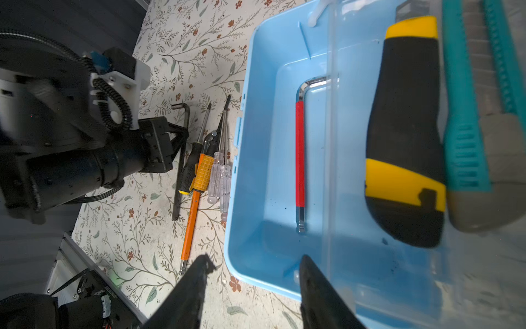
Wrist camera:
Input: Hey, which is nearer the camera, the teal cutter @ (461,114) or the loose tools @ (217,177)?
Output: teal cutter
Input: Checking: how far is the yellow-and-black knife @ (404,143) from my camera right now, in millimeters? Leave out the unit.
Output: 111
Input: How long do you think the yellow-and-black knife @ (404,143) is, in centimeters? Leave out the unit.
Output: 14.1
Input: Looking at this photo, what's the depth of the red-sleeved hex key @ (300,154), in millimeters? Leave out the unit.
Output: 227
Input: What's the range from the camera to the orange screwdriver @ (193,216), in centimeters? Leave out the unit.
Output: 29.7
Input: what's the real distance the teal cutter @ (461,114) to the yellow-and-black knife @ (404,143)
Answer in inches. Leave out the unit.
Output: 1.3
